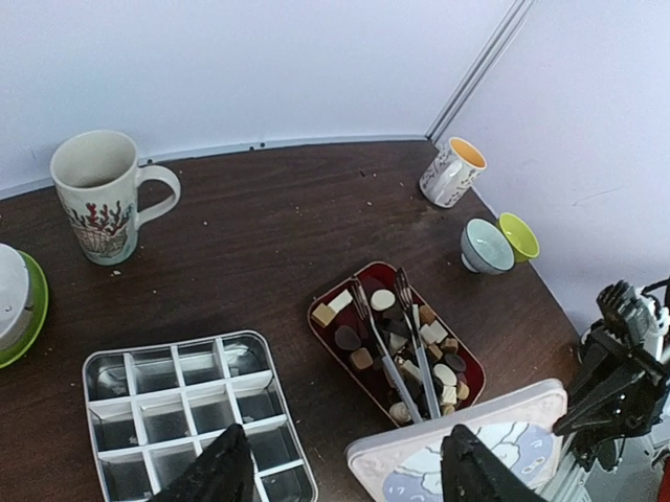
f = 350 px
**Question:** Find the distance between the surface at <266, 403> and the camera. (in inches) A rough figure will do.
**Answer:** 14 in

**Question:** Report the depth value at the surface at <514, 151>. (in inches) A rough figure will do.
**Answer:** 29 in

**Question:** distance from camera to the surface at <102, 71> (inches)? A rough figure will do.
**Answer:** 13 in

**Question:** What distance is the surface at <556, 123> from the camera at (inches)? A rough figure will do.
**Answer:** 25 in

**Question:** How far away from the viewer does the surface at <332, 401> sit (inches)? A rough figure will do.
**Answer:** 15 in

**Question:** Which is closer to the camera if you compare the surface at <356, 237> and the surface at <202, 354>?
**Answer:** the surface at <202, 354>

